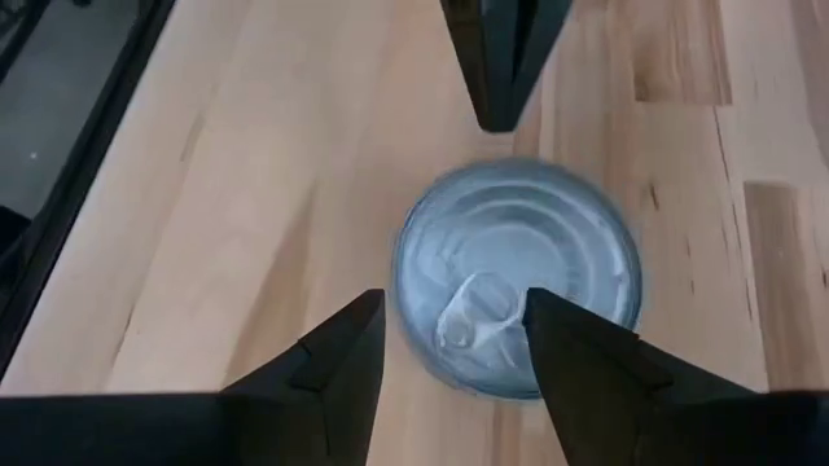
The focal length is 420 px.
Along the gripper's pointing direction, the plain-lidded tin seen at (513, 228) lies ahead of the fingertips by 0.043 meters.
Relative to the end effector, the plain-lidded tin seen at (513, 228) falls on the right.
